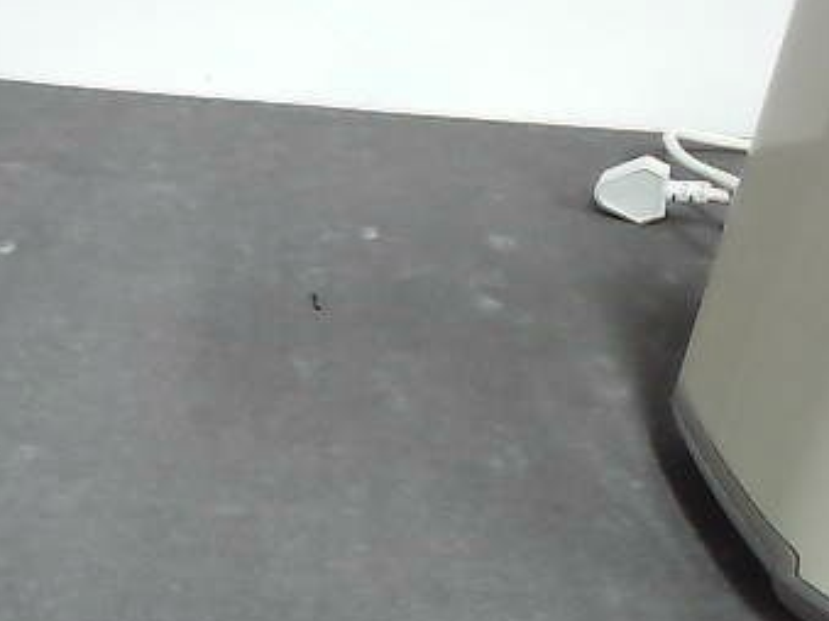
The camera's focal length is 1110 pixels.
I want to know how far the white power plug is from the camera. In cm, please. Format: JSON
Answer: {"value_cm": 59.0}
